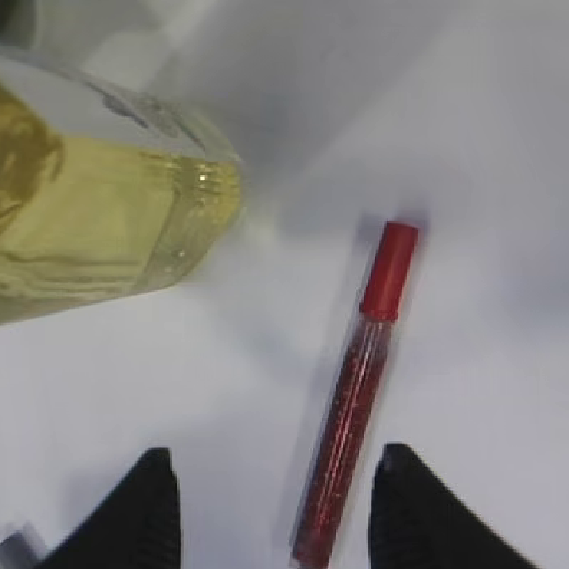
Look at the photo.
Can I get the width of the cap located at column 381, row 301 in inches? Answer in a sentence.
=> I'd estimate 0.5 inches.
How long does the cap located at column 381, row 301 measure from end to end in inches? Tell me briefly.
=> 1.3 inches.
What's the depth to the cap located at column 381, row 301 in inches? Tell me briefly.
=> About 9.3 inches from the camera.
